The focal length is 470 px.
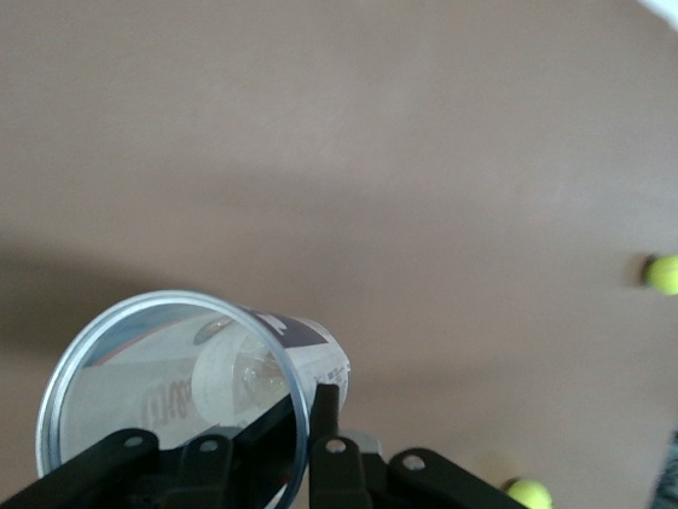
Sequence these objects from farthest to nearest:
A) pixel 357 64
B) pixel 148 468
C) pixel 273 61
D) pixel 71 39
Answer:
1. pixel 357 64
2. pixel 273 61
3. pixel 71 39
4. pixel 148 468

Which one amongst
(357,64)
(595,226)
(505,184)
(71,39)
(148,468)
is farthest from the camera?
(595,226)

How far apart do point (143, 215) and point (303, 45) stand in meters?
0.191

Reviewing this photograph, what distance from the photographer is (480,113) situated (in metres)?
0.518

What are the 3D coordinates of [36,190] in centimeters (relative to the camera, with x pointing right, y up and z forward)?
(-20.4, 4.3, 31.3)

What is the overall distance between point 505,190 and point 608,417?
1.964 ft

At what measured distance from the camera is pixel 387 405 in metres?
0.551

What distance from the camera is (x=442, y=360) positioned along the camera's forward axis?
1.925 ft

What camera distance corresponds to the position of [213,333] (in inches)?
9.12

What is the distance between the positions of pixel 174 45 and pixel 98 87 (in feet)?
0.203

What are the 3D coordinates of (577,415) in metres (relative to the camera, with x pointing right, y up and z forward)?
(0.421, -0.284, 0.824)

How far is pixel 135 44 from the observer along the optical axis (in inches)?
12.71

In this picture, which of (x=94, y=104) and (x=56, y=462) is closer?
(x=56, y=462)

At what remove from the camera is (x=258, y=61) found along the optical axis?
0.372 meters

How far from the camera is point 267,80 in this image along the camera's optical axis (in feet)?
1.246

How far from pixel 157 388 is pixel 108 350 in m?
0.033

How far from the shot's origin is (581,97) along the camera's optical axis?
61.0 centimetres

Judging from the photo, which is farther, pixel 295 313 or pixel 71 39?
pixel 295 313

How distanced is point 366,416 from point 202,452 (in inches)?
17.90

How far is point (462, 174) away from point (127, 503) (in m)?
0.487

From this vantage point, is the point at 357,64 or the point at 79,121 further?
the point at 357,64

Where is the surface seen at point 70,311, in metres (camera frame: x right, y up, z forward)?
(-0.197, -0.042, 0.342)

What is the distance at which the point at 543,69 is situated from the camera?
21.88 inches
